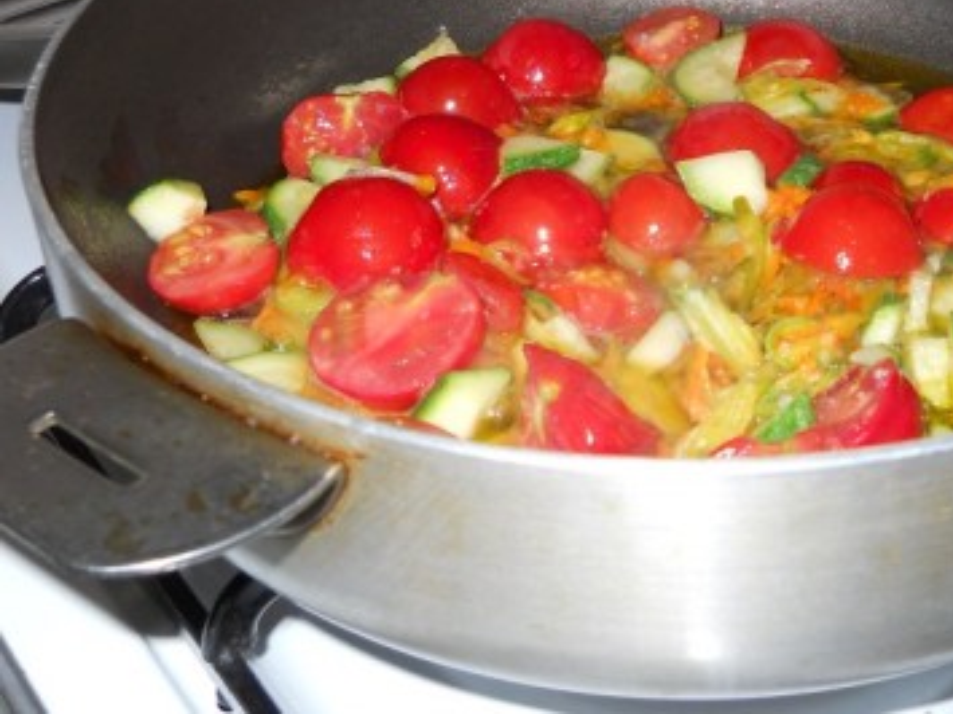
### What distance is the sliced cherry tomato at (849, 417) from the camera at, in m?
0.451

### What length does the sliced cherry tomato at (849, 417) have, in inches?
1.5

